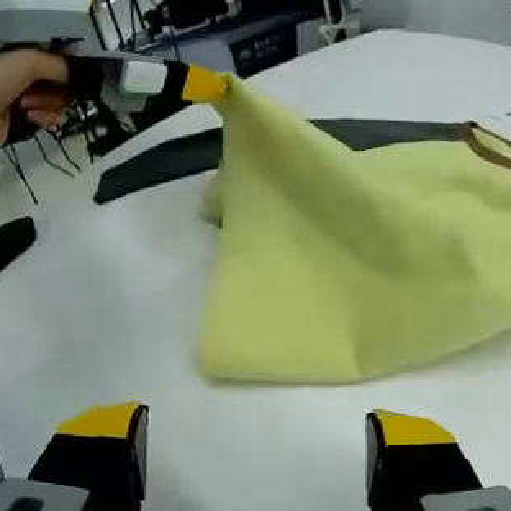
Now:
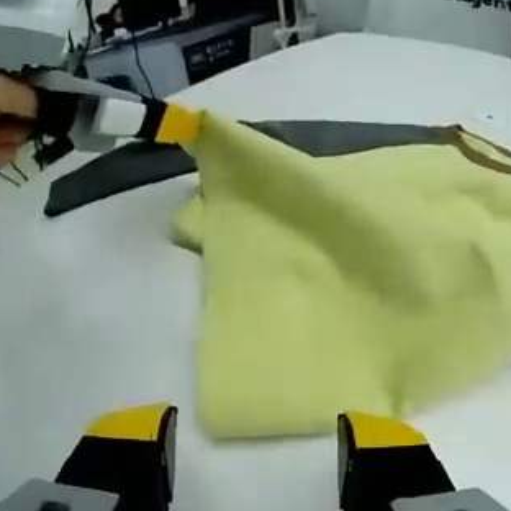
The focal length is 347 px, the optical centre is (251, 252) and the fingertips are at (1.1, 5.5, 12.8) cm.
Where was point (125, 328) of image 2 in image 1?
[152, 293]
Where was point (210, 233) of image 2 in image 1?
[227, 201]
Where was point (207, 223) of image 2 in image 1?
[225, 191]
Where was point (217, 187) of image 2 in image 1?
[237, 155]
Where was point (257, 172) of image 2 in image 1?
[275, 143]
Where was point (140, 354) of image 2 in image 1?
[161, 314]
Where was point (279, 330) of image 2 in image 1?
[278, 296]
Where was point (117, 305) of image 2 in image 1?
[148, 274]
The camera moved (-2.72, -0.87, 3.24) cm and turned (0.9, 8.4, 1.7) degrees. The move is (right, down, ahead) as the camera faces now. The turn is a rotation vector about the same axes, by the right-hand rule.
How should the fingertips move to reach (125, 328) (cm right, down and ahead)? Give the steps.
Same point in image 1: (152, 293)
Lens distortion: too large to triangulate
Depth by eye ~ 18.8 cm
Right of the camera ~ -7.3 cm
Down from the camera ~ 4.4 cm
From the fingertips = (right, down, depth) - fingertips = (-7.3, 4.4, 18.8) - (1.1, 5.5, 12.8) = (-8.4, -1.1, 6.0) cm
Between the fingers? no
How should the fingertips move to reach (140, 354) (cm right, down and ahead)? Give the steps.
Same point in image 1: (161, 314)
Lens distortion: too large to triangulate
Depth by eye ~ 17.2 cm
Right of the camera ~ -5.9 cm
Down from the camera ~ 5.4 cm
From the fingertips = (right, down, depth) - fingertips = (-5.9, 5.4, 17.2) - (1.1, 5.5, 12.8) = (-7.0, -0.1, 4.4) cm
Between the fingers? no
